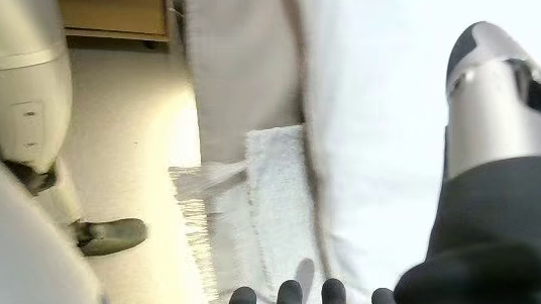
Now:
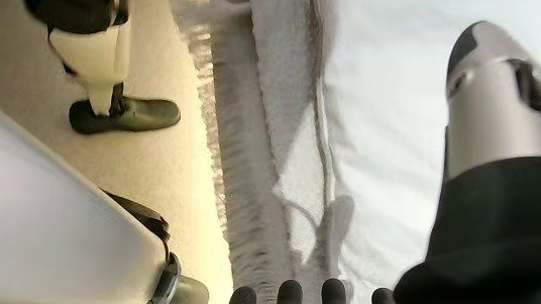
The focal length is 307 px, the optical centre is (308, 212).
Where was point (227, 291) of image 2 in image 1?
out of view
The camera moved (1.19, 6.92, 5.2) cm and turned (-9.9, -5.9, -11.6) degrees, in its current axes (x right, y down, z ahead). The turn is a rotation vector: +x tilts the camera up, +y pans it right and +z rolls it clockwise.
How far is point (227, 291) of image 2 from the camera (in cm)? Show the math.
Match in image 1: out of view, so can't triangulate
Depth by eye ≈ 50.1 cm
